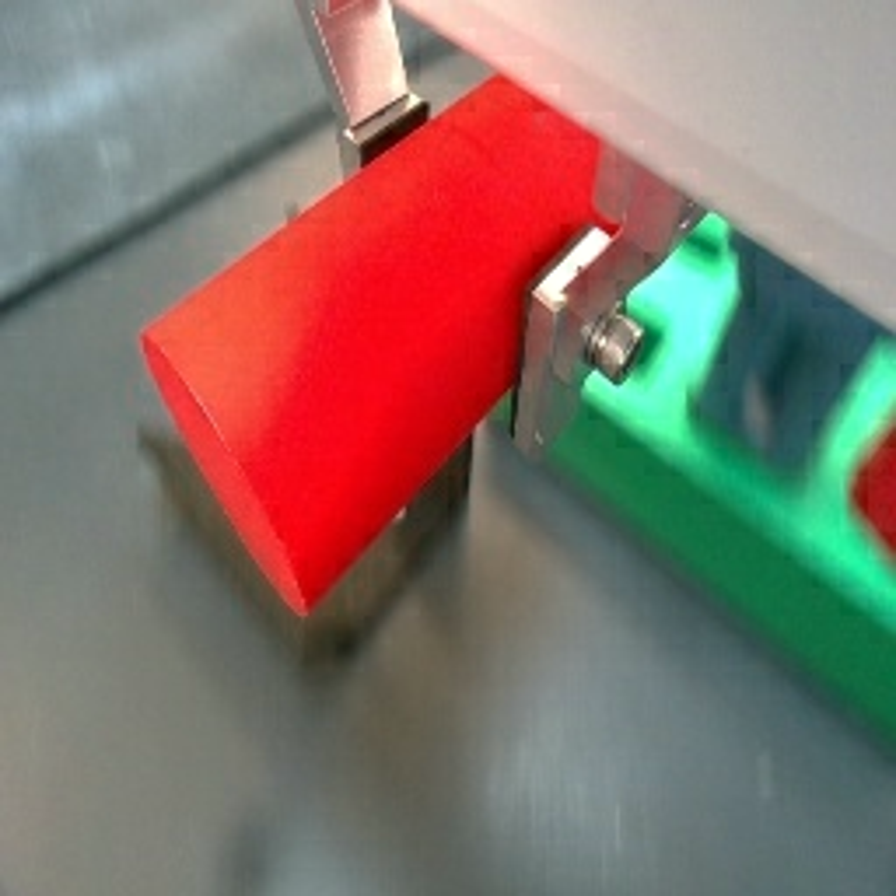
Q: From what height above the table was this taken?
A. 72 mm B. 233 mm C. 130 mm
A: B
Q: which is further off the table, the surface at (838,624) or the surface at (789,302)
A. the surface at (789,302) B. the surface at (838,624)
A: A
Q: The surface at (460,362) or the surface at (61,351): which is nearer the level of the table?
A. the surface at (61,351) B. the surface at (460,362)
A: A
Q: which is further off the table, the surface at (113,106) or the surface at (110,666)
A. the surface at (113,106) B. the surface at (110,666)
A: A
